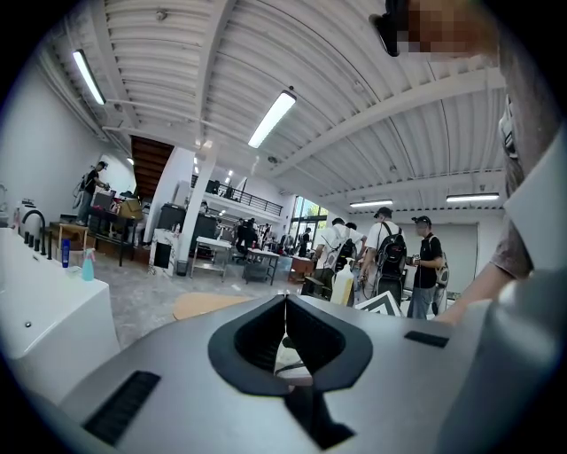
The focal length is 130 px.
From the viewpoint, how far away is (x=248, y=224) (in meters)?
3.40

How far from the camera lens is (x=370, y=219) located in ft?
13.04

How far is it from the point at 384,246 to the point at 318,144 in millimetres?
1788

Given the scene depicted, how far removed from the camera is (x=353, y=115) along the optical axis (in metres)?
1.37

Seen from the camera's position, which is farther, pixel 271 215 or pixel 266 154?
pixel 271 215

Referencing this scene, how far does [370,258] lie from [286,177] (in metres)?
2.98

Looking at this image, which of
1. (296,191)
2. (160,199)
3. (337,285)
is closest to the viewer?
(337,285)

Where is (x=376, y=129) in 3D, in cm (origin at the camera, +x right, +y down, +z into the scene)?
(134.1, -141.5, 143.6)

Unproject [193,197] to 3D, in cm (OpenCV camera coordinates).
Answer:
(-190.7, -66.0, 250.4)

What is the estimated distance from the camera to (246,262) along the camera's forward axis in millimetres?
3208

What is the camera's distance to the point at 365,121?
1.27m

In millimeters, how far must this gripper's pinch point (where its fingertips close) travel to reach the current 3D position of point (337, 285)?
728

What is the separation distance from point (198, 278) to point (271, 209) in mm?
3329

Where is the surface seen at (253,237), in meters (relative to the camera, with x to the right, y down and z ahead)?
(-0.740, 0.223, 3.298)

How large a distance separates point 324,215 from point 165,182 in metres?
4.42

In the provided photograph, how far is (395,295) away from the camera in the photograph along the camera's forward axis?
3.516 ft

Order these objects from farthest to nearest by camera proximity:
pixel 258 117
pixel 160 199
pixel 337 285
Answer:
pixel 160 199
pixel 258 117
pixel 337 285

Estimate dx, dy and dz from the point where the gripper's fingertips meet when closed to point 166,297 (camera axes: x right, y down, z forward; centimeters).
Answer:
(-157.7, 88.1, 124.0)

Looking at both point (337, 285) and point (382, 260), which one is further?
point (382, 260)

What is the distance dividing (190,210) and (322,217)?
3599 millimetres

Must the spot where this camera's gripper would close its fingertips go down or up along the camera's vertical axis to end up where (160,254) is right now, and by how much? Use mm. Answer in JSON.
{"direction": "down", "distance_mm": 394}

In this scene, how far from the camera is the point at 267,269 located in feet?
11.57

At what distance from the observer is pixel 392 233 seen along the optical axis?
1.25 metres

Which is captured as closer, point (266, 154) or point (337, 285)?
point (337, 285)

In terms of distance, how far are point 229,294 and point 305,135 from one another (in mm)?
3028

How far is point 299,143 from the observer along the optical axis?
7.242 ft

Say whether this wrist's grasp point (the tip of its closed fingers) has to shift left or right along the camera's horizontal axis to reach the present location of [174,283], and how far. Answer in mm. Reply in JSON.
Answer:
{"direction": "left", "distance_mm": 1832}
